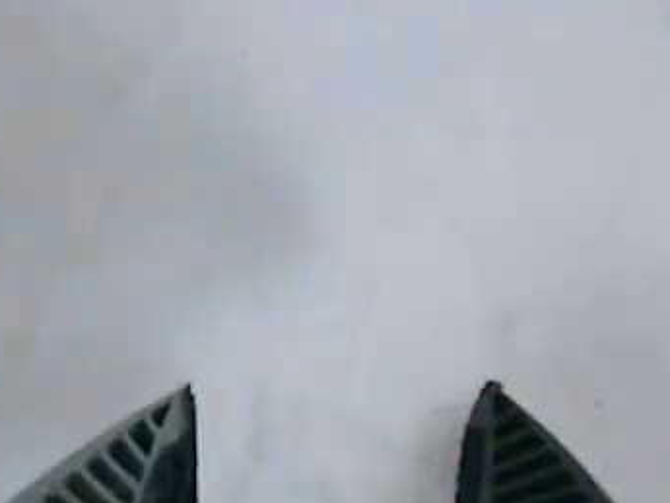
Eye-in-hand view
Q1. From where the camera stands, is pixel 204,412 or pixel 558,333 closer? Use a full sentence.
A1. Of pixel 204,412 and pixel 558,333, the camera is closer to pixel 204,412.

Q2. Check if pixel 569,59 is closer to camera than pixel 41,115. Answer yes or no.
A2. No.

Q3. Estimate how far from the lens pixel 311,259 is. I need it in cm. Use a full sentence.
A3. From the lens, pixel 311,259 is about 16.0 cm away.

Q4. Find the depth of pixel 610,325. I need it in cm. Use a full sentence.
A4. In this image, the depth of pixel 610,325 is roughly 18.4 cm.

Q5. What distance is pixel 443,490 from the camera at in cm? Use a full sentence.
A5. Pixel 443,490 sits 16.7 cm from the camera.

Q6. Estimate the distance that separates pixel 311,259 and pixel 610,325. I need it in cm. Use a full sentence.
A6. A straight line from pixel 311,259 to pixel 610,325 would be 6.6 cm long.

